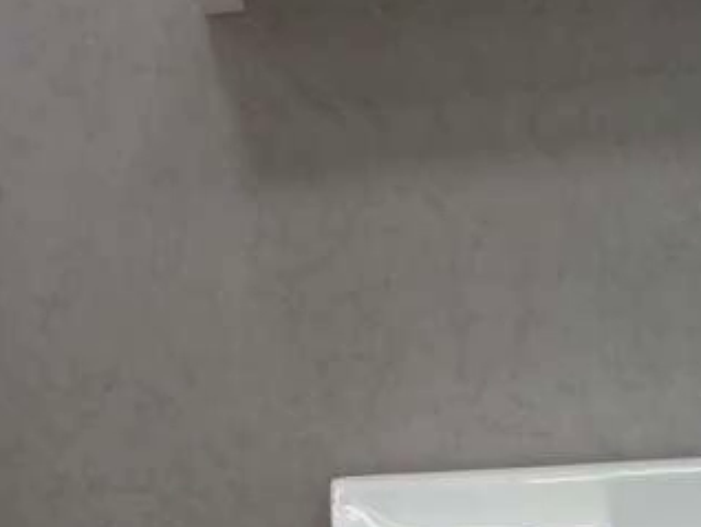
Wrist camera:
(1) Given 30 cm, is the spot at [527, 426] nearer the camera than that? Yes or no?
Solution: No
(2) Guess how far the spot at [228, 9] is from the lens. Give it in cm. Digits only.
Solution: 65.7
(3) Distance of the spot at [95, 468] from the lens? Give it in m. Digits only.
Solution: 0.693
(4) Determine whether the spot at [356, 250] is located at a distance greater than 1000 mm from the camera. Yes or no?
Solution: No
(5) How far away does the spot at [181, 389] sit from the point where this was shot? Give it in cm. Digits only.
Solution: 68.7
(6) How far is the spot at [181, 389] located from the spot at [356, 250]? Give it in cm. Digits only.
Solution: 17.8
